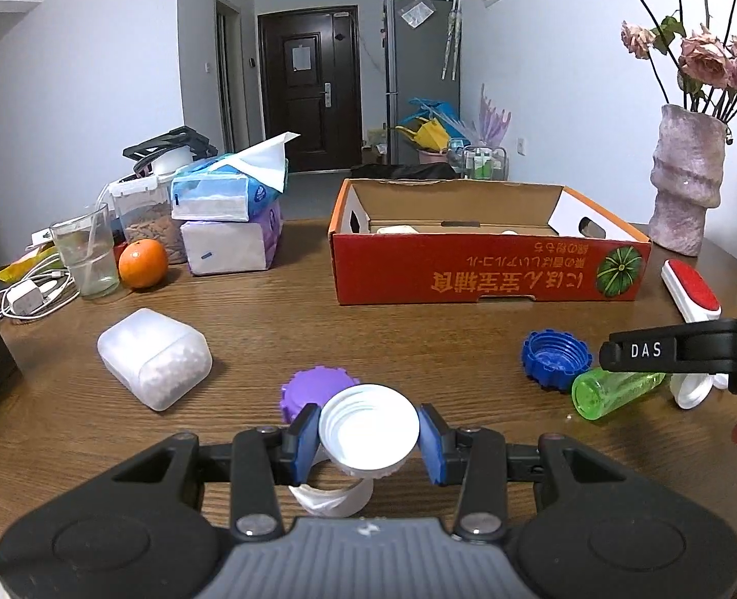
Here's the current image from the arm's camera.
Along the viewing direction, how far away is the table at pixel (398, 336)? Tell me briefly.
The table at pixel (398, 336) sits about 314 millimetres away.
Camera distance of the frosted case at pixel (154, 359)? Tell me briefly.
About 236 millimetres from the camera.
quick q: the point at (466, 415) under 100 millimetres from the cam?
No
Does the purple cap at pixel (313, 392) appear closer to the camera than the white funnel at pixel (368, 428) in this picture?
No
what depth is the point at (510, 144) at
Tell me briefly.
Somewhere near 1830 millimetres.
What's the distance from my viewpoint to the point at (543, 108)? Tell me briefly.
I'd say 1414 millimetres.
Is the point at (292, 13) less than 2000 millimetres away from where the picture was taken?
No
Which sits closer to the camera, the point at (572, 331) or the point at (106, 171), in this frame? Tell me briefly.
the point at (572, 331)
